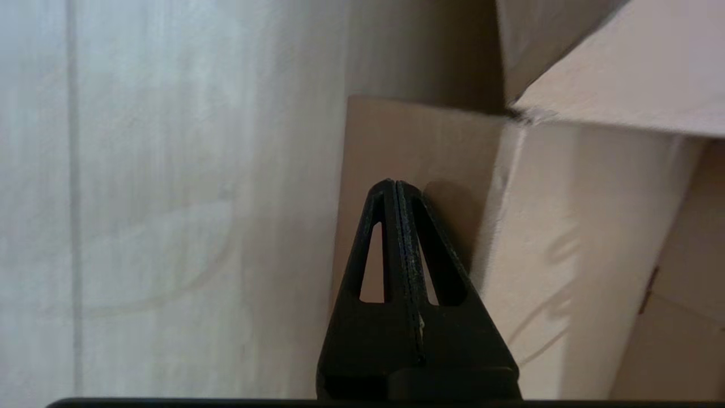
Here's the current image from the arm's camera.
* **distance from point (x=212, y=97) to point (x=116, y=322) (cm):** 13
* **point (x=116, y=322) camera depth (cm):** 20
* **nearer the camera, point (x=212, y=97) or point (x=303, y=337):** point (x=212, y=97)
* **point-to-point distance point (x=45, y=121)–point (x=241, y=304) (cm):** 14
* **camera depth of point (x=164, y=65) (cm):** 18
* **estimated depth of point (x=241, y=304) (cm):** 23
